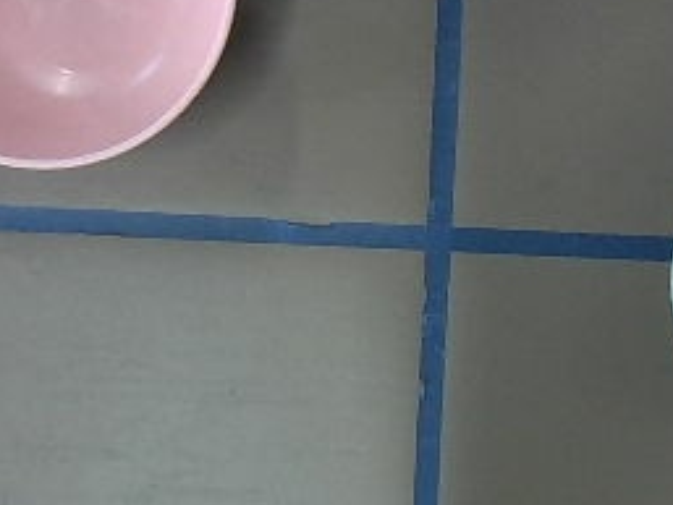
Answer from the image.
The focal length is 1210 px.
Would the surface at (98, 35) be more than 100 cm from the camera in this shot? Write 1 for yes and 0 for no.

0

How far back from the lens is the surface at (511, 414)? Tell me briefly.

Estimated at 47.7 cm.

Next, the distance between the surface at (511, 414) and the surface at (216, 210). Answer in a sentence.

That's roughly 14.2 cm.

Please report the distance between the lens and the surface at (496, 448). Tell me briefly.

Maybe 47.8 cm.

What is the depth value of the surface at (216, 210)? Tell me briefly.

Estimated at 48.4 cm.

Need depth of the surface at (378, 145) from the camera. Tell me briefly.

Roughly 47.9 cm.

